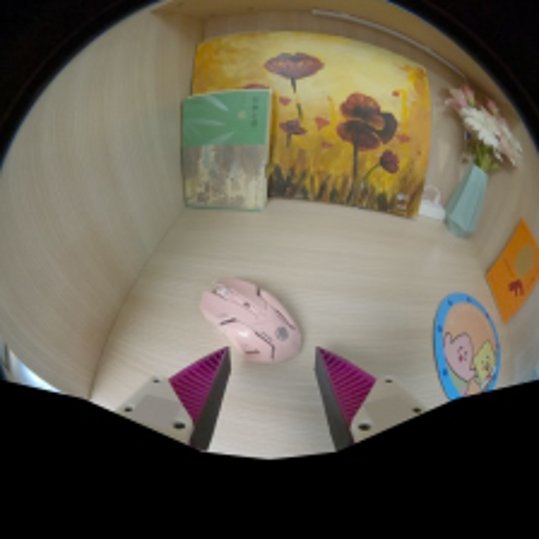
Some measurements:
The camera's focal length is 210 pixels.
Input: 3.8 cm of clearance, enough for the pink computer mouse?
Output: No.
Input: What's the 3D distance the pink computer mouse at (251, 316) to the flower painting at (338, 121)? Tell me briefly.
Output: ~36.1 cm
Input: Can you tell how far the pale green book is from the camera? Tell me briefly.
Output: 32.7 cm from the camera.
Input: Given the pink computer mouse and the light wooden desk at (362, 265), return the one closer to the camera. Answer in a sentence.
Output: That would be the pink computer mouse.
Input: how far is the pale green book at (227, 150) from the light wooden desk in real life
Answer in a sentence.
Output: They're about 29.9 cm apart.
